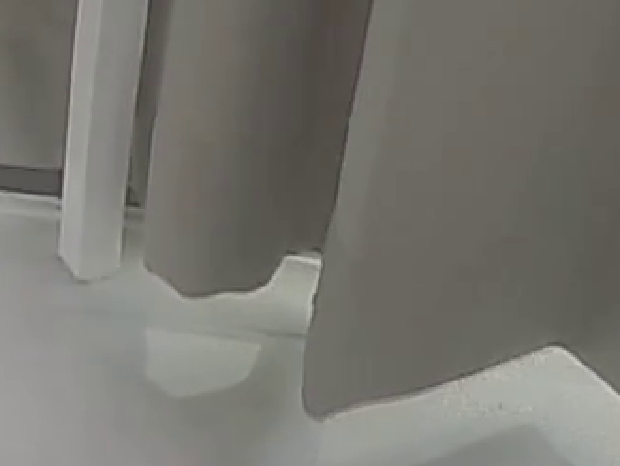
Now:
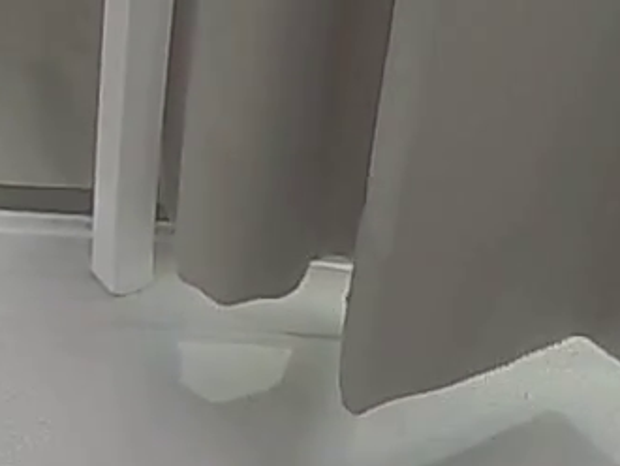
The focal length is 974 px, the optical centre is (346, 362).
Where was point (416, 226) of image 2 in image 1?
[390, 224]
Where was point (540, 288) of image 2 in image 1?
[520, 296]
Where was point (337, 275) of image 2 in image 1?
[307, 271]
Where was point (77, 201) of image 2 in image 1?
[47, 183]
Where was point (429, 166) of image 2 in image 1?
[405, 164]
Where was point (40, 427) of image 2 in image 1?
out of view
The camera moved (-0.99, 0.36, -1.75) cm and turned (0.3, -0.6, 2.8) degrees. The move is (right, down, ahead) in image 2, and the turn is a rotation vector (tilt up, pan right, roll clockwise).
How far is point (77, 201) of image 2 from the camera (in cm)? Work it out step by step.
Match in image 1: (47, 183)
Lens distortion: too large to triangulate
Estimated depth ≈ 55.2 cm
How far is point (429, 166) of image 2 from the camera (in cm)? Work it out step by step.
Match in image 1: (405, 164)
Lens distortion: small
With the camera's turn undone = (405, 164) rotated by (-0.3, 0.6, -2.8) degrees = (406, 166)
Shift in x = 406 - 429 = -23 px
Pixels from centre = 406 - 346 = 60 px
Depth = (focal length × move right - pixels from centre × move ahead) / shift = (974 × (-0.99) - 60 × (-1.75)) / (-23) = (-964.26 - (-105)) / (-23) = -859.26 / (-23) = 37.4 cm
